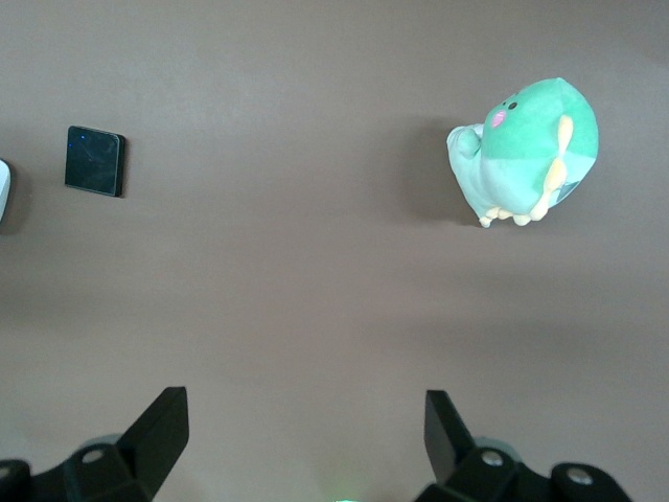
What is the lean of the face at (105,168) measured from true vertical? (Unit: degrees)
90
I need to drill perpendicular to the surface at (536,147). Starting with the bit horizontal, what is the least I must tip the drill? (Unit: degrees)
59
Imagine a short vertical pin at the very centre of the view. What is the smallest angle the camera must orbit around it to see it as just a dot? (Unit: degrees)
11
